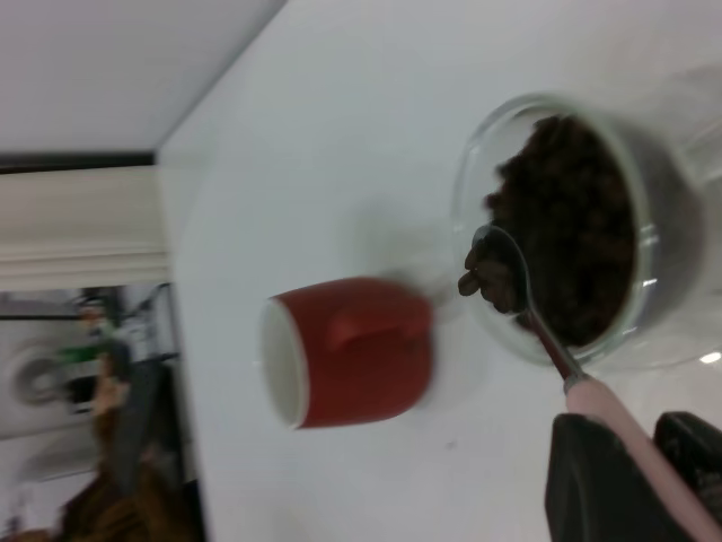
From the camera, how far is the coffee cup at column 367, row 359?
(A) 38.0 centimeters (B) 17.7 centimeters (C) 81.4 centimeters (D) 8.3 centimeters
A
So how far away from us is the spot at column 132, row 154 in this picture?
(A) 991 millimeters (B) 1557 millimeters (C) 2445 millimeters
A
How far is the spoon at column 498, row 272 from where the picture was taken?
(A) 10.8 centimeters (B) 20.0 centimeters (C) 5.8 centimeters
B
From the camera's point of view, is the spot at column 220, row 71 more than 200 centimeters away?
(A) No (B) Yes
A
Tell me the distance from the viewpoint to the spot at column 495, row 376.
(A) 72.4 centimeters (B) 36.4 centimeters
B
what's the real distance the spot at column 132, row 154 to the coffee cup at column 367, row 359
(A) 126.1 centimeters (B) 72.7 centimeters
B
